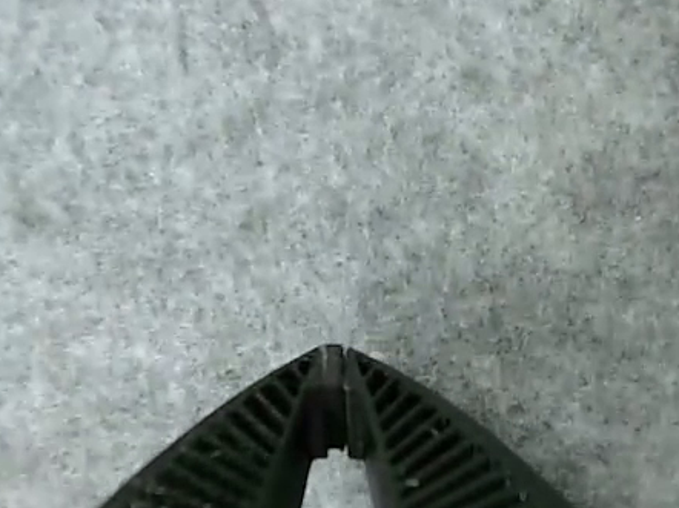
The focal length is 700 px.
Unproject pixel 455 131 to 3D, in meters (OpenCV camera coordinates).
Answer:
(0.023, -0.024, 0.136)

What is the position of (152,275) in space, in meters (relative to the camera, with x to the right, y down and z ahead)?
(-0.038, 0.004, 0.144)

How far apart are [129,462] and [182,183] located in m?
0.057

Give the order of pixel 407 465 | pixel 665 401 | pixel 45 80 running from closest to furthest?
pixel 407 465 < pixel 665 401 < pixel 45 80

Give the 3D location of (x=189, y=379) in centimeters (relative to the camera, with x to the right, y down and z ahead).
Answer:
(-3.0, 2.5, 14.1)

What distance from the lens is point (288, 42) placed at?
0.470 ft

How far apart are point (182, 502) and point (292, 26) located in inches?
3.75

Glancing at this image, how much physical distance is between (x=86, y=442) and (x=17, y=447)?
15 millimetres

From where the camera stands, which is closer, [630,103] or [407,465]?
[407,465]

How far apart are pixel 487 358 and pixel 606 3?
0.072 m

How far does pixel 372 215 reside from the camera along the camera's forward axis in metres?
0.137

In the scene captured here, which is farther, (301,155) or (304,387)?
(301,155)

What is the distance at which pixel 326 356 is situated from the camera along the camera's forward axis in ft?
0.400

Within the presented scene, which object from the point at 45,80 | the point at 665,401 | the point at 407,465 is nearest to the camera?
the point at 407,465

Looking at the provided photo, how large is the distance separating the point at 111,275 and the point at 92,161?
2.4 cm

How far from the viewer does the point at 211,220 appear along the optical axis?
0.143 meters

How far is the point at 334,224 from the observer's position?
5.45 inches

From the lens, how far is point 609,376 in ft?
0.417

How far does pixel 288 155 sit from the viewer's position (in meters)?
0.141

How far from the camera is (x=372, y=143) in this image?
139 millimetres

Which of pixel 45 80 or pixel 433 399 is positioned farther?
pixel 45 80

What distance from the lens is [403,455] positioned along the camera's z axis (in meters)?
0.099
